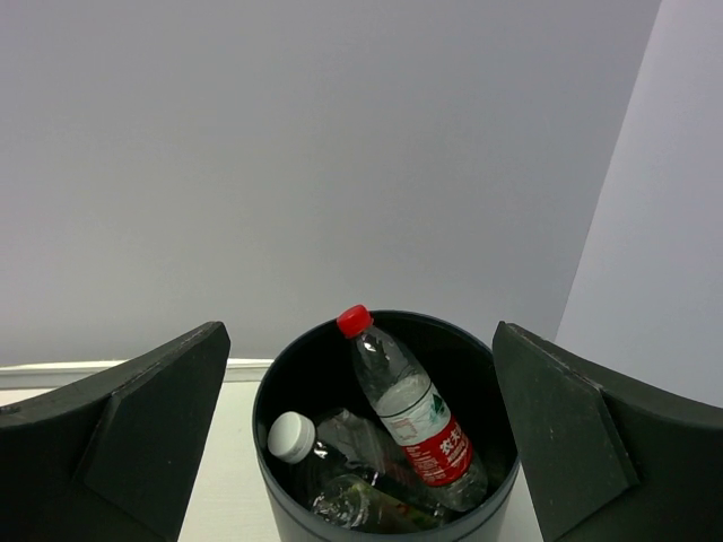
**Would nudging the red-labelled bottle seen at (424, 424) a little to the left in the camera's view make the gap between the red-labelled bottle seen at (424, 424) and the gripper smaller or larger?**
smaller

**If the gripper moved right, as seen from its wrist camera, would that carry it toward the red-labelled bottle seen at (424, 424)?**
yes

